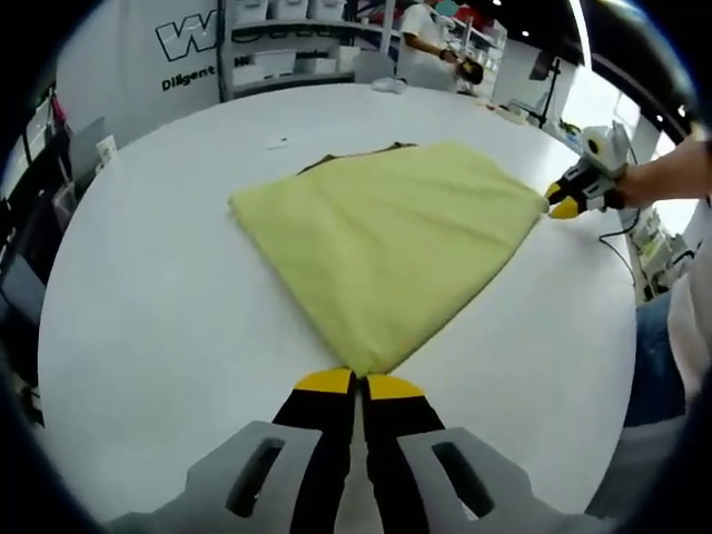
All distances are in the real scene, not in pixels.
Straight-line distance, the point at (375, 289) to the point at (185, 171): 32.2 cm.
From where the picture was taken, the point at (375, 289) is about 15.2 cm away.
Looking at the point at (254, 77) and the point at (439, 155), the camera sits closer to the point at (439, 155).
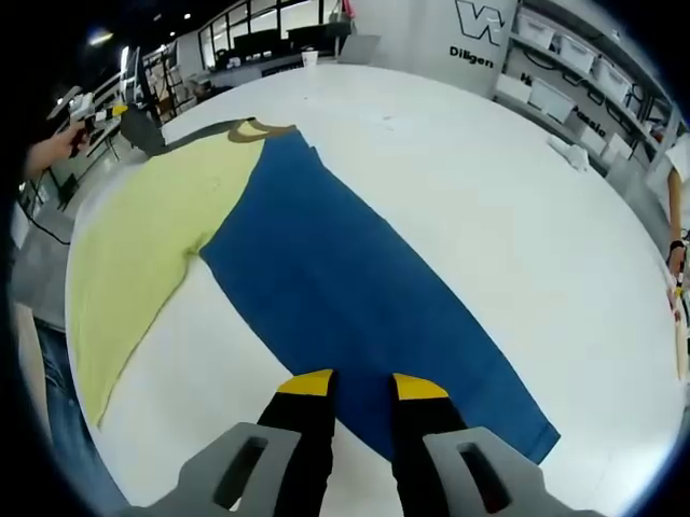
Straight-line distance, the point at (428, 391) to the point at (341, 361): 5.4 cm.
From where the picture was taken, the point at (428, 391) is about 9.0 cm away.
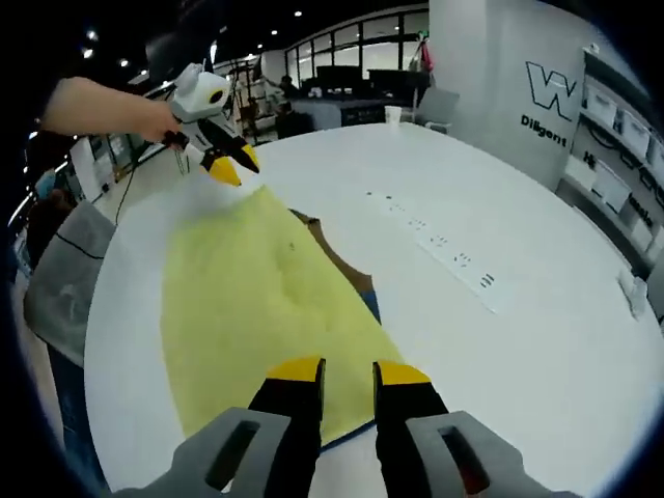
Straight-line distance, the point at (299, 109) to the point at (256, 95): 155.2 cm.
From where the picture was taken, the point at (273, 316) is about 20.0 cm away.
